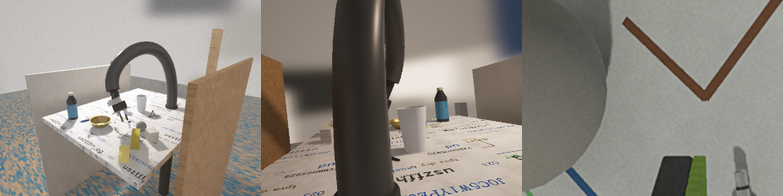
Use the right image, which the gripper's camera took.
<question>Determine the distance from the surface at [631, 105] to the surface at [726, 82]. I need it in centimeters.</question>
<answer>3.2 cm</answer>
<question>Distance of the surface at [627, 165] relative to the surface at [740, 3] (centimeters)?</question>
<answer>6.1 cm</answer>
<question>Estimate the camera's range to the surface at [659, 156]. I need it in centimeters.</question>
<answer>19.0 cm</answer>
<question>At what distance from the camera does the surface at [631, 105] appear (centimeters)?</question>
<answer>19.5 cm</answer>
